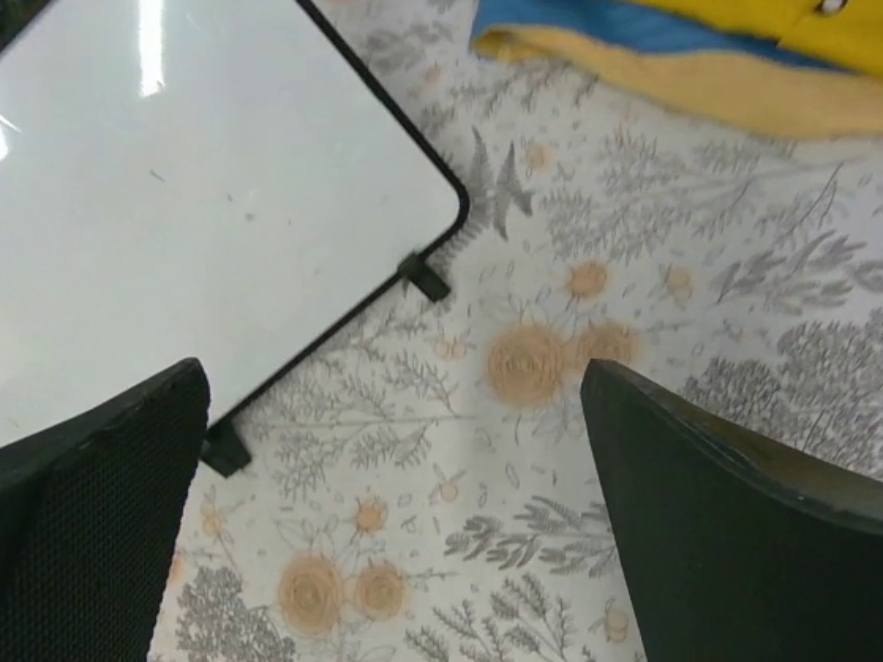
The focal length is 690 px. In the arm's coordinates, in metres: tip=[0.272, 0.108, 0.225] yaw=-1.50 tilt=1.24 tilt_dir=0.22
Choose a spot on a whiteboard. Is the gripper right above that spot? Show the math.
Whiteboard: pixel (169, 188)
Where the gripper would land: (575, 458)
Gap right in the picture ≈ -0.160 m
Gap up in the picture ≈ 0.123 m
Picture right, in the arm's axes = (cos(yaw), sin(yaw)) = (cos(-1.50), sin(-1.50)) = (0.071, -0.997)
Picture up, in the arm's axes = (-sin(yaw), cos(yaw)) = (0.997, 0.071)
Move = gap right × picture right + gap up × picture up = -0.160 × (0.071, -0.997) + 0.123 × (0.997, 0.071) = (0.111, 0.168) m
Goal = tip + move = (0.272, 0.108) + (0.111, 0.168) = (0.383, 0.276) m
Distance to move = √(0.111² + 0.168²) = 0.201 m
Lined up (within 0.02 m)? 0.201 ≥ 0.02, so no
